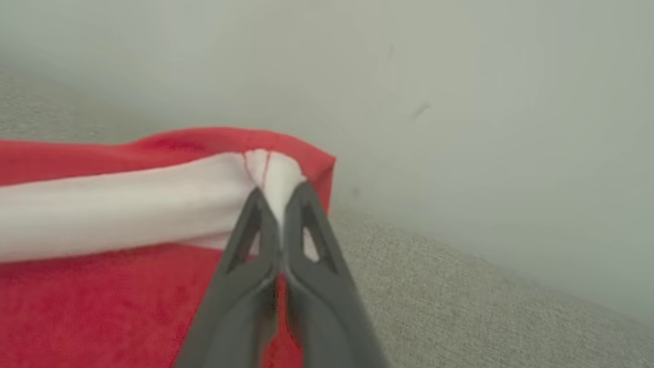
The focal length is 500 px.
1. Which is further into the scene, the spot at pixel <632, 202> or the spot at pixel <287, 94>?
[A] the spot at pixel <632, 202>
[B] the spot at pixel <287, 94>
[B] the spot at pixel <287, 94>
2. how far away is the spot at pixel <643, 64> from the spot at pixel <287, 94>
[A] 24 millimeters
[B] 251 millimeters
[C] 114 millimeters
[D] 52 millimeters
[B] 251 millimeters
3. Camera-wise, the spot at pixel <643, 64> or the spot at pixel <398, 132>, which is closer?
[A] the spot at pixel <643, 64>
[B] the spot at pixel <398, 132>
[A] the spot at pixel <643, 64>
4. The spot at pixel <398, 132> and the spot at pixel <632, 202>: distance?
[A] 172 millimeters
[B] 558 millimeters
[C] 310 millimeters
[A] 172 millimeters
